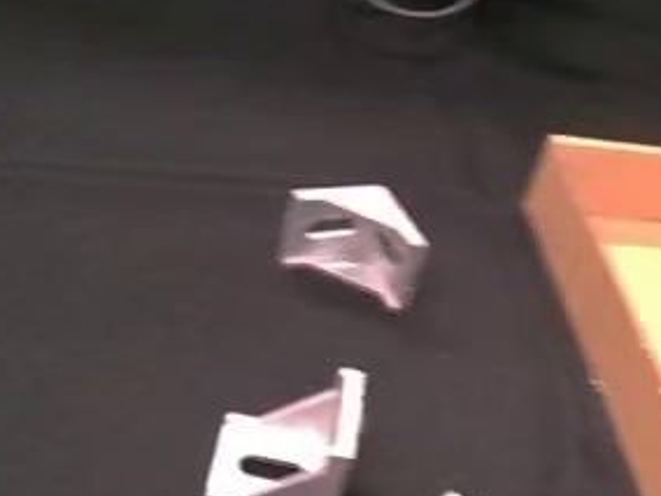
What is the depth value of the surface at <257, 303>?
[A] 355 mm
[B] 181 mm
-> [A]
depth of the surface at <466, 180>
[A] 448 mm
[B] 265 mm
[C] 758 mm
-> [A]
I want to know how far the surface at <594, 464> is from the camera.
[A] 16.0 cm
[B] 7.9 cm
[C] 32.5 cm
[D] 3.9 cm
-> [C]
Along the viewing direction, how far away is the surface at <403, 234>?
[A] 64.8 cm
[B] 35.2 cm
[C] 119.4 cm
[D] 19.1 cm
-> [B]
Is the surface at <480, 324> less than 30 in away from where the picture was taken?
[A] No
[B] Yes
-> [B]
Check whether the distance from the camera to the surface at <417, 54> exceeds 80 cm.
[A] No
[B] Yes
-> [A]
